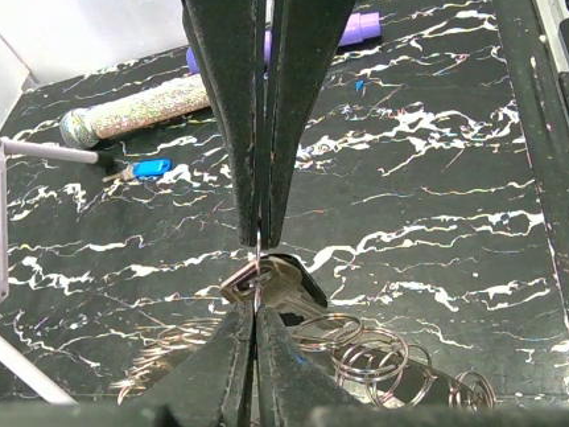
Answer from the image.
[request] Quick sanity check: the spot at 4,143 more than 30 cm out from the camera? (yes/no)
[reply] yes
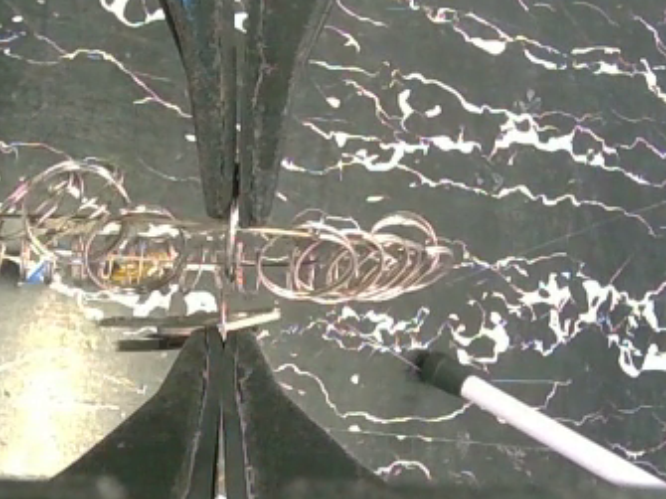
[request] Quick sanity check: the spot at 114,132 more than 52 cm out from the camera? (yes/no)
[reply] no
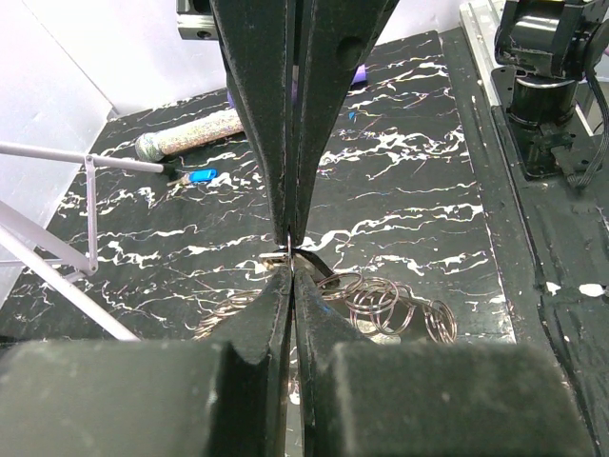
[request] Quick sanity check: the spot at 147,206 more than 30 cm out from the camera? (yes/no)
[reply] yes
